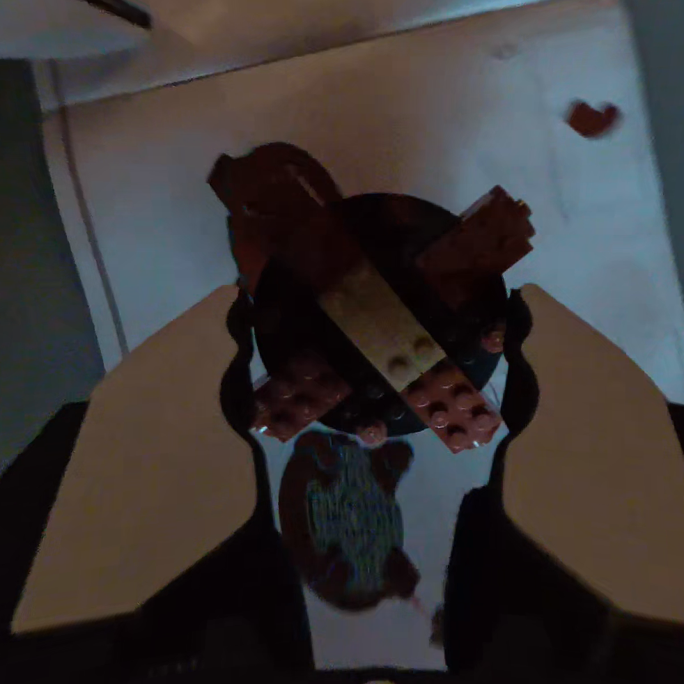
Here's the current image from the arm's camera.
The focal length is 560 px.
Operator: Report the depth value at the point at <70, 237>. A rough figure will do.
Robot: 18 cm
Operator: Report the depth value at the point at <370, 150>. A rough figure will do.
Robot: 17 cm
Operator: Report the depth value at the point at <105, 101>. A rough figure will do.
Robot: 17 cm
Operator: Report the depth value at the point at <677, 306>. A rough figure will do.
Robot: 16 cm
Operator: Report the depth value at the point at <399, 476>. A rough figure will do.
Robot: 17 cm
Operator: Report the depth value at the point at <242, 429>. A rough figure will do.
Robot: 10 cm
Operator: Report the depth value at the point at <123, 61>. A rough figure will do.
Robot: 17 cm
